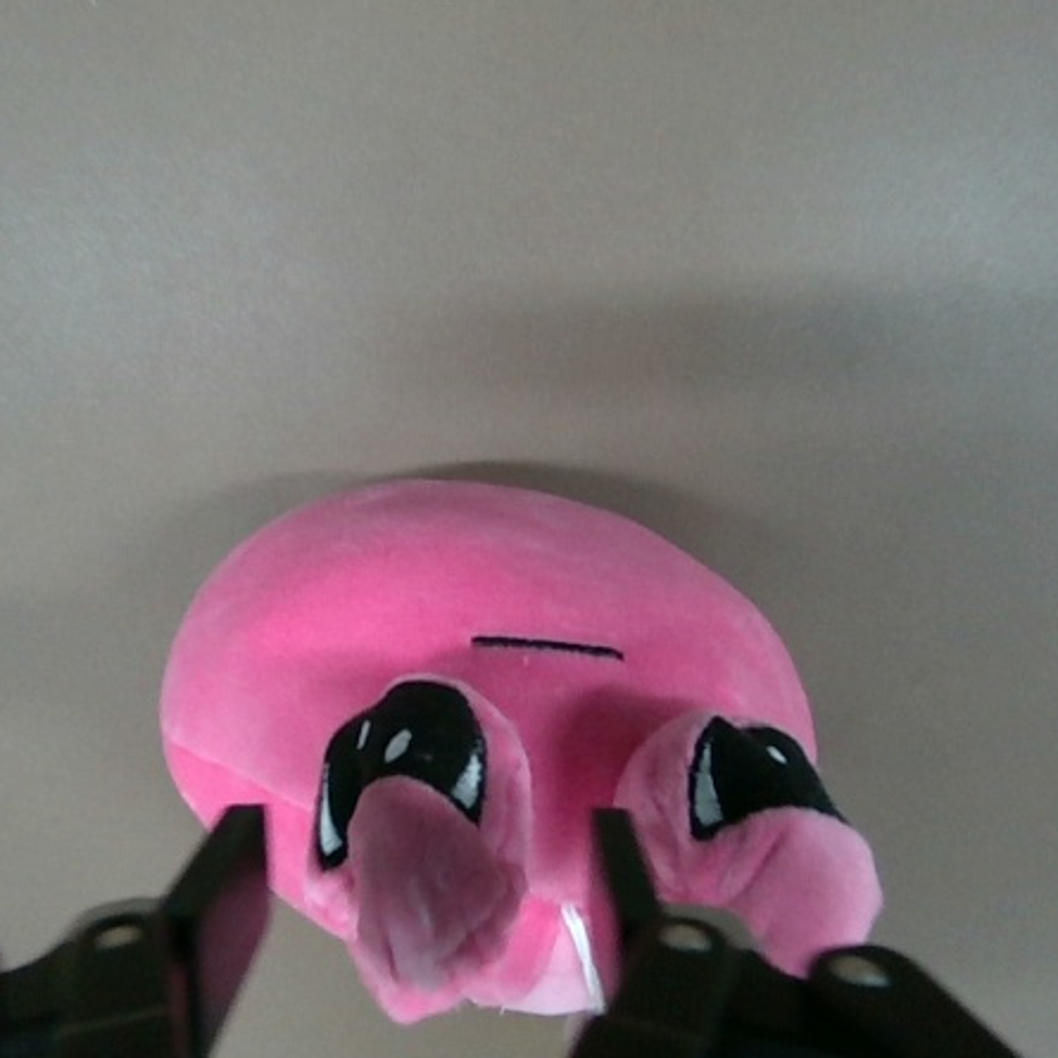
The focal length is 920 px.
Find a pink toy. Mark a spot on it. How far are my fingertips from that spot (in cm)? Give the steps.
Where the fingertips would meet: pixel (425, 886), depth ≈ 16.4 cm
Pink toy: pixel (574, 671), depth ≈ 20.3 cm
Forward = object depth - fingertip depth = 20.3 - 16.4 = 3.9 cm
Right of the fingertips ≈ 3.0 cm
Down from the fingertips ≈ -3.3 cm
Total distance = √(forward² + right² + down²) = √(3.9² + 3.0² + (-3.3)²) = 5.9 cm
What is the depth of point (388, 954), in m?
0.144
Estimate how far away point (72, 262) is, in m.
0.298
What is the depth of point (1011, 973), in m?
0.387
